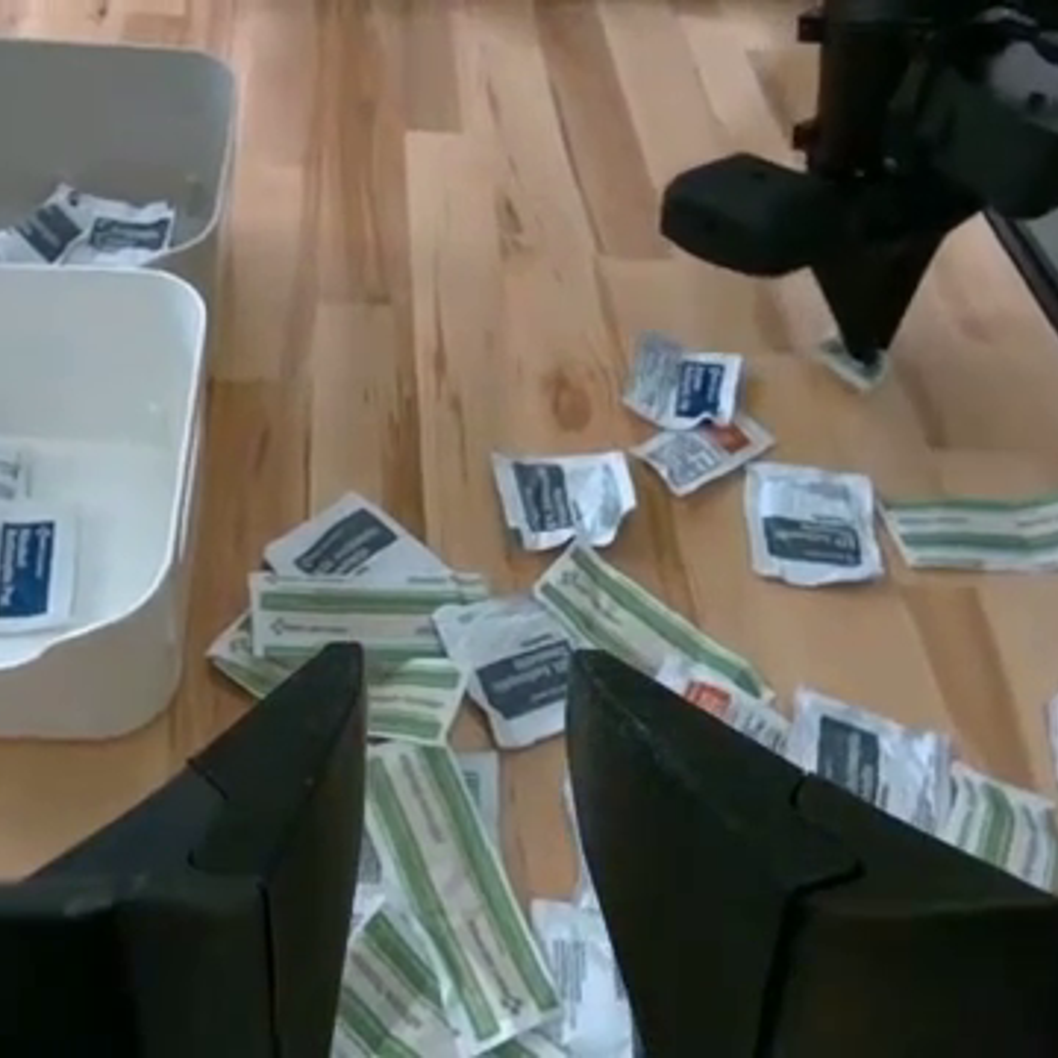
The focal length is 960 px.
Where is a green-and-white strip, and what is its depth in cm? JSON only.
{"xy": [436, 850], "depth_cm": 28.3}
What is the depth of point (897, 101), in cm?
34.6
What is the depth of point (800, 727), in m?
0.320
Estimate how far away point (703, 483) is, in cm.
38.0
